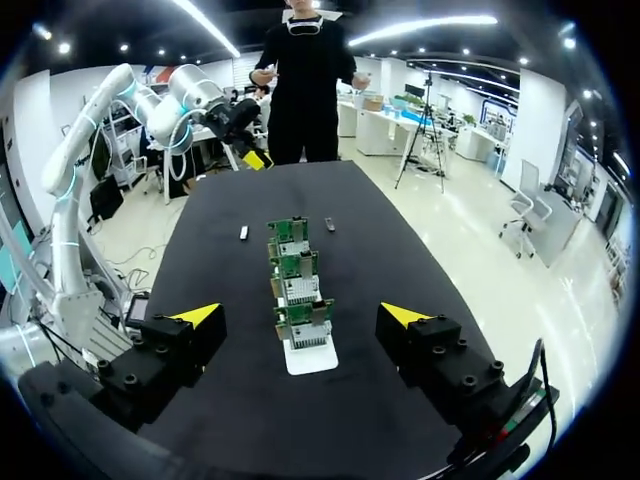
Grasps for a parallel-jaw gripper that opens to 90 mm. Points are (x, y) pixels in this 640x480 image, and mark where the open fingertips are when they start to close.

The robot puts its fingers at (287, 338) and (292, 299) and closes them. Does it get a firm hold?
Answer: Yes

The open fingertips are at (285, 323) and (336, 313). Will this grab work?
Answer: No

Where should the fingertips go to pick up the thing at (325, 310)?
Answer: [[268, 317], [340, 314]]

